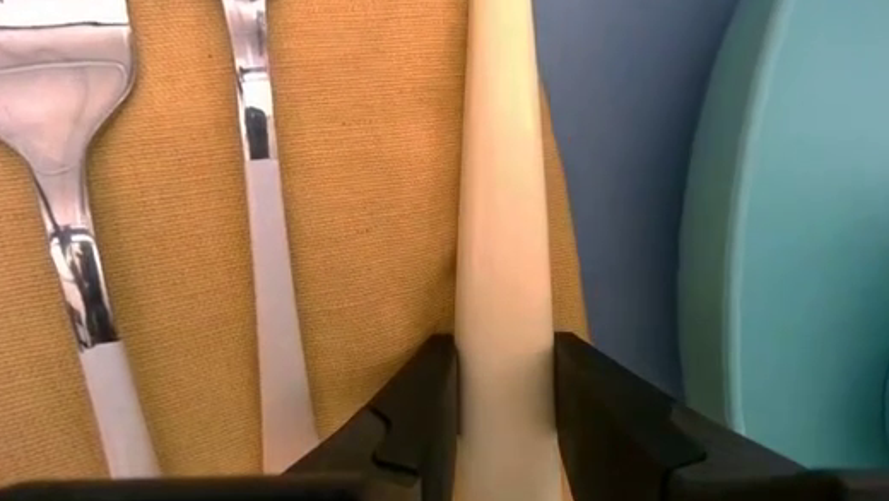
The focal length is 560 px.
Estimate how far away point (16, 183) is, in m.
0.09
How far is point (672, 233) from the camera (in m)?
0.12
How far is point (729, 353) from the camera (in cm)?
9.2
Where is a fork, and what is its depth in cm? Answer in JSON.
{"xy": [24, 35], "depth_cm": 8.3}
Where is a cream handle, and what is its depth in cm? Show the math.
Location: (512, 481)
Opposite edges: (459, 264), (550, 260)
Span in pixels = sqrt((550 - 459)^2 + (264 - 260)^2) = 91 px
Physical span: about 1.7 cm
Distance from the camera = focal length * physical span / span in pixels = 560 * 1.7 / 91 = 10.5 cm
